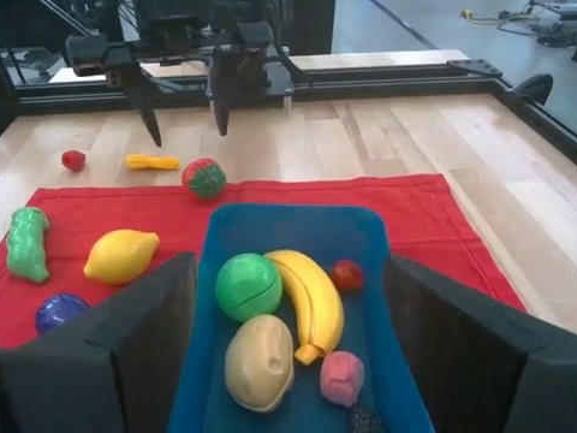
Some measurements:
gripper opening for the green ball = 4.7 centimetres
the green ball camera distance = 26.6 centimetres
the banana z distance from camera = 27.9 centimetres
